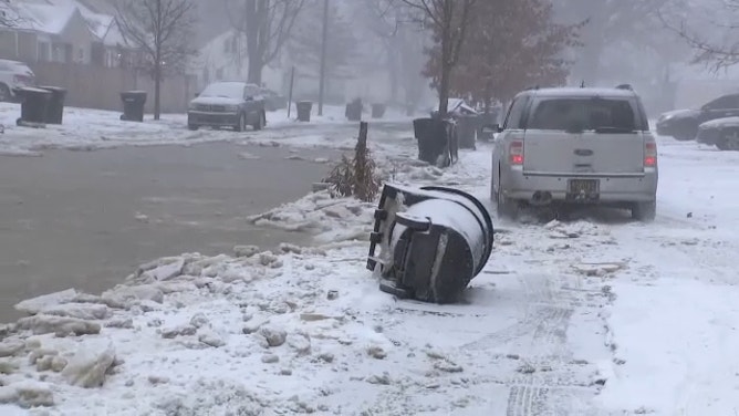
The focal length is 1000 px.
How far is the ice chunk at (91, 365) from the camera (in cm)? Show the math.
Opposite edges: (64, 366), (112, 366)
True span ≈ 25.6 cm
Span in the image = 112 − 64 = 48 px
Distance from the camera = focal length × true span ÷ span in the image = 1000 × 25.6 ÷ 48 = 533.3 cm
